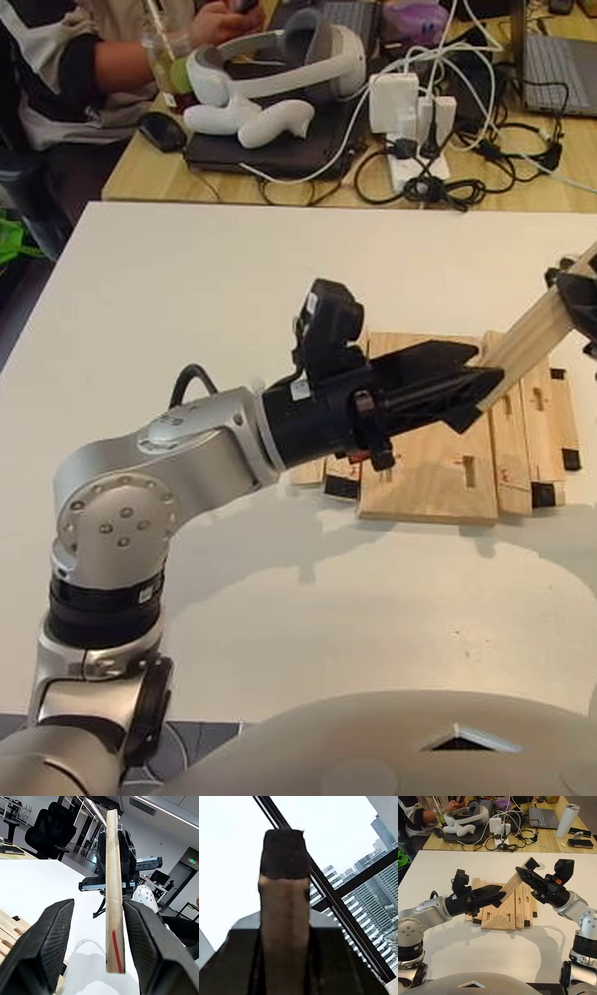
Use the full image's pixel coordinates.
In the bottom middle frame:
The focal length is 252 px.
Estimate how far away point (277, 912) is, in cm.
6.9
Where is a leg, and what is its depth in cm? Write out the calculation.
Pixel: (284, 986)
Edge pixels: (263, 956), (306, 957)
Apparent size = sqrt((306 - 263)**2 + (957 - 956)**2) = 43 px
Real size ~ 1.3 cm
Distance from the camera = focal length * real size / apparent size = 252 * 1.3 / 43 = 7.6 cm
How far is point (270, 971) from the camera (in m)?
0.078
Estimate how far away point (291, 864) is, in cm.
7.0
